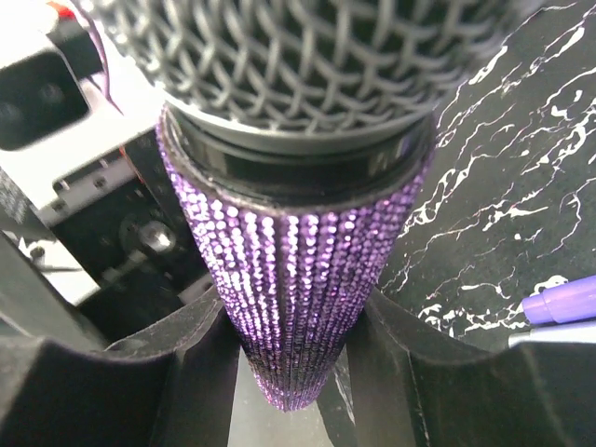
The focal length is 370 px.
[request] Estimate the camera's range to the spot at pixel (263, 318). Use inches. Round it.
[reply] From the viewpoint of this photo, the spot at pixel (263, 318) is 3 inches away.
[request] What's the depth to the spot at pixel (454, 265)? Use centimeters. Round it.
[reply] The estimated depth of the spot at pixel (454, 265) from the camera is 42 centimeters.
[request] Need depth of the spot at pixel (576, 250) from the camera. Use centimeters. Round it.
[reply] The camera is separated from the spot at pixel (576, 250) by 33 centimeters.
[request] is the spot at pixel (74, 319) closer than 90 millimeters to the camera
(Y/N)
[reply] N
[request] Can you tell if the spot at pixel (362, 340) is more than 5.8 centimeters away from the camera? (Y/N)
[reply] Y
